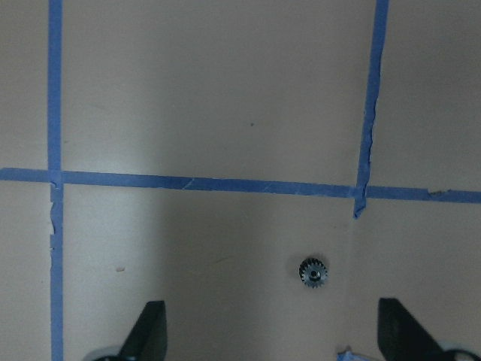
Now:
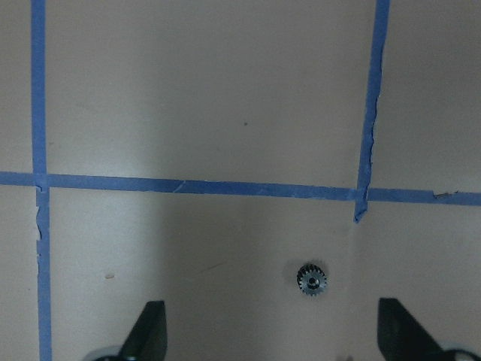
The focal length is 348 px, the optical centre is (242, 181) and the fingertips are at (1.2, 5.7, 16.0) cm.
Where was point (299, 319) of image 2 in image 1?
[301, 310]
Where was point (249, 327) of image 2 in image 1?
[253, 318]
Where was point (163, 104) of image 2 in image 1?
[171, 104]
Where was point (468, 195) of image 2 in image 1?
[460, 193]
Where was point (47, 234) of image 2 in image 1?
[61, 228]
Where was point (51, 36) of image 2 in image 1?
[67, 39]
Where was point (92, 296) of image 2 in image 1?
[103, 289]
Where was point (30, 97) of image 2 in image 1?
[46, 97]
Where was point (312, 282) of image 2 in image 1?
[313, 274]
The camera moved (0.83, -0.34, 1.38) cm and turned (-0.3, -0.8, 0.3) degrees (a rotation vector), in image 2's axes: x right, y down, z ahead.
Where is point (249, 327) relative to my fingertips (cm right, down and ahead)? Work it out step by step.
Same point in image 1: (253, 318)
Lens distortion: small, but the parallax is too slight for a reliable depth
Depth by eye ≈ 27.8 cm
Right of the camera = (x − centre x) × depth ÷ focal length = (249 − 242) × 27.8 ÷ 348 = 0.6 cm
Down from the camera = (y − centre y) × depth ÷ focal length = (327 − 181) × 27.8 ÷ 348 = 11.7 cm
From the fingertips = (right, down, depth) − fingertips = (0.6, 11.7, 27.8) − (1.2, 5.7, 16.0) = (-0.6, 6.0, 11.8) cm
Would the fingertips close on that exact spot? no
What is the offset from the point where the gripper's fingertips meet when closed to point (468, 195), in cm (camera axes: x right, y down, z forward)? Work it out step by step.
Same point in image 1: (460, 193)
Lens distortion: small
Corrected for the turn = (460, 193) rotated by (0.3, 0.8, -0.3) degrees = (467, 190)
Disparity in y = 190 − 195 = -5 px, too small to triangulate
Depth by eye ≈ 26.7 cm
Right of the camera = (x − centre x) × depth ÷ focal length = (468 − 242) × 26.7 ÷ 348 = 17.3 cm
Down from the camera = (y − centre y) × depth ÷ focal length = (195 − 181) × 26.7 ÷ 348 = 1.1 cm
From the fingertips = (right, down, depth) − fingertips = (17.3, 1.1, 26.7) − (1.2, 5.7, 16.0) = (16.1, -4.6, 10.7) cm
Would the fingertips close on that exact spot? no
